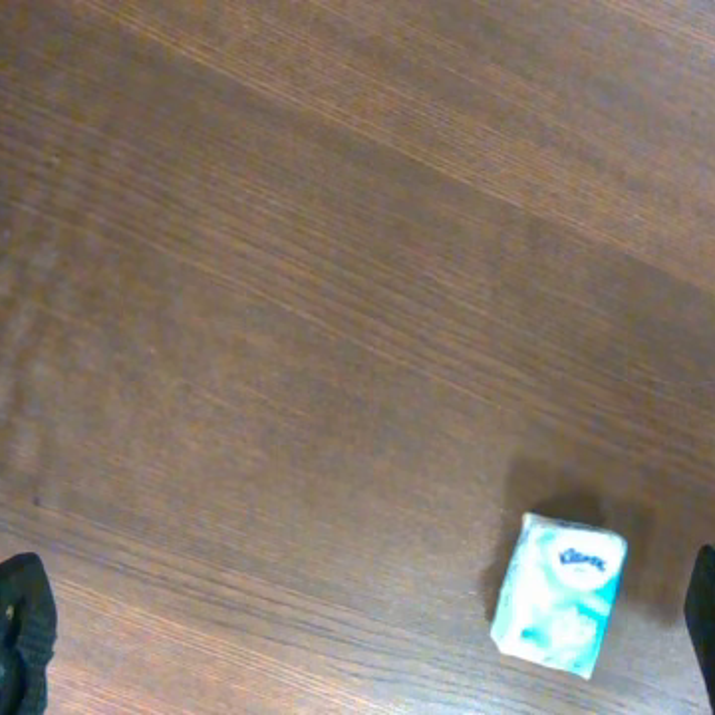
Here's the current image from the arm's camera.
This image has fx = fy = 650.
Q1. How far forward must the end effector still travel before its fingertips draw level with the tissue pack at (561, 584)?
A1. 6.9 in more.

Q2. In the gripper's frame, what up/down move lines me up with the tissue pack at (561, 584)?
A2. Move the gripper 7.0 in down.

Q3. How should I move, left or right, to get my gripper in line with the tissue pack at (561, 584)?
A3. Looks like right.

